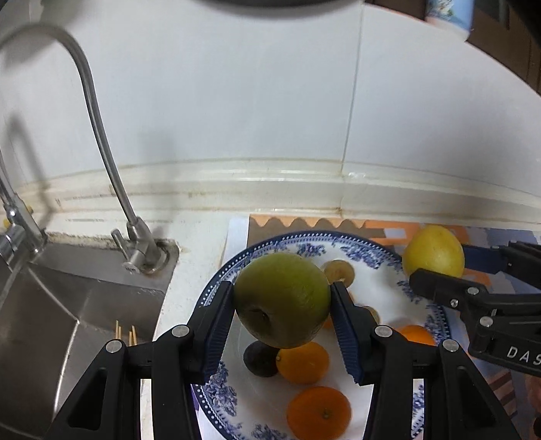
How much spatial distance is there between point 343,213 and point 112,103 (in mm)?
315

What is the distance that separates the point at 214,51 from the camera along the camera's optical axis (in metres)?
0.182

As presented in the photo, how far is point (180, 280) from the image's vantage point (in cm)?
21.4

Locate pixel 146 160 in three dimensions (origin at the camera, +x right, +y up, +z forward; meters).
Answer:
(-0.158, 0.076, 0.265)

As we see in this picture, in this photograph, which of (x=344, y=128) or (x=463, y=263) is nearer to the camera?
(x=463, y=263)

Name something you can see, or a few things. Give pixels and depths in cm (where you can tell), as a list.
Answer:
- curved tap (91, 92)
- dark round fruit (259, 359): 13.7 cm
- white tiled wall (265, 100): 21.7 cm
- steel sink (54, 311)
- small brownish fruit (339, 271): 18.8 cm
- blue-and-white plate (365, 252): 22.1 cm

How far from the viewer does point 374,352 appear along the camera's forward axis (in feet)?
0.213

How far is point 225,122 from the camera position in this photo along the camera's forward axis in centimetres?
23.5

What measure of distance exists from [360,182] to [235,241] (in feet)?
0.524

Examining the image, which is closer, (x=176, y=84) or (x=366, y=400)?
(x=366, y=400)

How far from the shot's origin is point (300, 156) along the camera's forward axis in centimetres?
25.9

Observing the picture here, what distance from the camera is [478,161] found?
0.232 m

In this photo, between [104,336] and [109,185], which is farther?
[109,185]

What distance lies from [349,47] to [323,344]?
0.866 ft

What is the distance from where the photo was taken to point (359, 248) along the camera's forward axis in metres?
0.224

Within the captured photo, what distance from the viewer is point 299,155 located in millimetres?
259

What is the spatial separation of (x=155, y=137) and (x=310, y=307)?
0.254 m

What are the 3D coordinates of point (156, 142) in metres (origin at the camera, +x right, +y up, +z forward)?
(-0.138, 0.093, 0.249)
